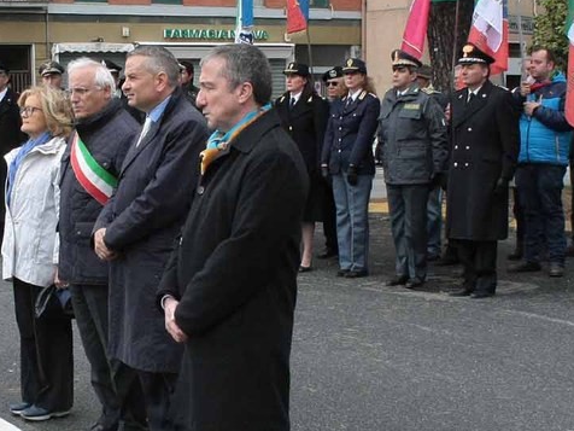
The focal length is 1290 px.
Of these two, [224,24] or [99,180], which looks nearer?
[99,180]

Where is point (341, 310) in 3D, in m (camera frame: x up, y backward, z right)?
(-0.77, -10.51, 0.43)

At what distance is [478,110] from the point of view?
11505mm

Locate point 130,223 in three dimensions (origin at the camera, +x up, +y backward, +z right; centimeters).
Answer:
(-4, -555, -67)

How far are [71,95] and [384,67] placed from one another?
39839 mm

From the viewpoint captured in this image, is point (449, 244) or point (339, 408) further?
point (449, 244)

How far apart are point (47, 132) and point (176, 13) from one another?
34.9 meters

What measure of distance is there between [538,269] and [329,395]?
583 centimetres

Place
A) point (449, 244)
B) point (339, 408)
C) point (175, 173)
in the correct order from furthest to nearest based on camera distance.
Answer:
1. point (449, 244)
2. point (339, 408)
3. point (175, 173)

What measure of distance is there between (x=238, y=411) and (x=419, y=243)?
752 centimetres

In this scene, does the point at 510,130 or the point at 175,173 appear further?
the point at 510,130

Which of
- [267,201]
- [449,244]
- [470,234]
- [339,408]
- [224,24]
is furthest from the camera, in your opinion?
[224,24]

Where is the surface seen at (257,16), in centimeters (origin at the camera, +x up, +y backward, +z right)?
(659, -4320, -100)

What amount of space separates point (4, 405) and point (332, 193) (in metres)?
6.96

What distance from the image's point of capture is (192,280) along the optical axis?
4.51 m

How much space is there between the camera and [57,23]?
39.1 metres

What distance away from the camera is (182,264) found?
4.66 meters

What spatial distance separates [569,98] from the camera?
12.1 metres

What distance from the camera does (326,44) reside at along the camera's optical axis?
1788 inches

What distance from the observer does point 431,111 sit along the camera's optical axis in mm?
12141

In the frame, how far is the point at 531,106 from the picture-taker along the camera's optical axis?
12716 mm

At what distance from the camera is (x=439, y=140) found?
12.5m

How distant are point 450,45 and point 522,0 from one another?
33.7 meters
